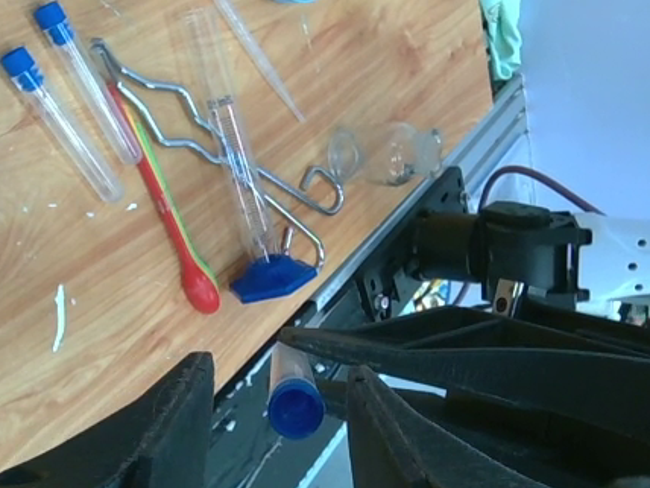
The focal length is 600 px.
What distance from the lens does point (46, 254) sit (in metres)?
0.282

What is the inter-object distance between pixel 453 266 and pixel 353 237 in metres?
0.101

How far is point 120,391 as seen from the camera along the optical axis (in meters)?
0.321

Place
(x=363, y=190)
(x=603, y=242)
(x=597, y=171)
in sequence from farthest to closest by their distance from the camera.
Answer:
(x=597, y=171)
(x=363, y=190)
(x=603, y=242)

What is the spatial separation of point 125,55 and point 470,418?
0.811 ft

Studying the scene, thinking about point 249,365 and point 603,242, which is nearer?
point 249,365

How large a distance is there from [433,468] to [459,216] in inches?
18.80

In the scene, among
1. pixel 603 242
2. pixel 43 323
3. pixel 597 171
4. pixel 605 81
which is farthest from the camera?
pixel 597 171

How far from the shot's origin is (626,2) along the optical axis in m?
0.666

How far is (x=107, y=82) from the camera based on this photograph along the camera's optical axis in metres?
0.295

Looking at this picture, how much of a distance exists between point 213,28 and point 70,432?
24.4cm

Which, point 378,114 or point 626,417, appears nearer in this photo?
point 626,417

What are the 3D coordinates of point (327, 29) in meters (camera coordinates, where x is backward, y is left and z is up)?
(-0.448, -0.001, 0.156)

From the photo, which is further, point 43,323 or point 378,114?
point 378,114

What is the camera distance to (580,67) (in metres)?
0.726

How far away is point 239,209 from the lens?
0.382 metres

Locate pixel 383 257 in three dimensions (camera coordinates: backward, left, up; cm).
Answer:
(-52.5, -5.0, -1.3)

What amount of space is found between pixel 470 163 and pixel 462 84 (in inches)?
3.35

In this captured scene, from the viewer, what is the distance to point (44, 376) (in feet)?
0.933

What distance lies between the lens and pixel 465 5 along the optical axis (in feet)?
2.053

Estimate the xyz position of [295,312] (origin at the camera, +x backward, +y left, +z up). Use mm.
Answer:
(-445, 23, -52)

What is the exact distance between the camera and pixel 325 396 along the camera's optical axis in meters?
0.193

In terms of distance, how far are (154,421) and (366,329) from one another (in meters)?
0.132
